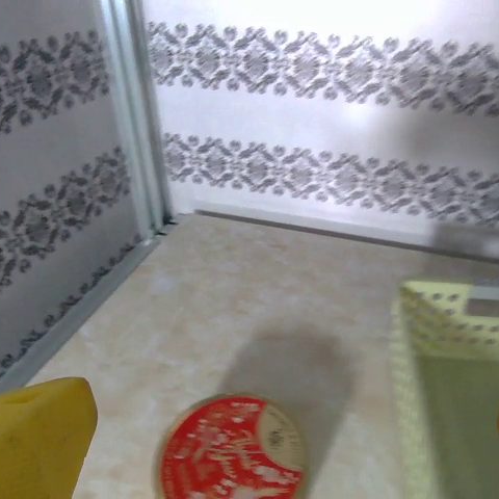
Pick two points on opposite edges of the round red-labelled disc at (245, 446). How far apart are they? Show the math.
Real size ≈ 9.3 cm
Edge pixels: (160, 446), (303, 446)
Apparent size = 303 - 160 = 143 px
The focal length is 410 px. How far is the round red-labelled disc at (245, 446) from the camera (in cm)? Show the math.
Distance = focal length × real size / apparent size = 410 × 9.3 / 143 = 26.7 cm
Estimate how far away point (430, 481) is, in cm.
21.3
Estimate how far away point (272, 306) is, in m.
0.43
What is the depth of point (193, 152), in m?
0.56
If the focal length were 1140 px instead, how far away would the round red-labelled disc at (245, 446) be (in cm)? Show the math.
Distance = focal length × real size / apparent size = 1140 × 9.3 / 143 = 74.1 cm
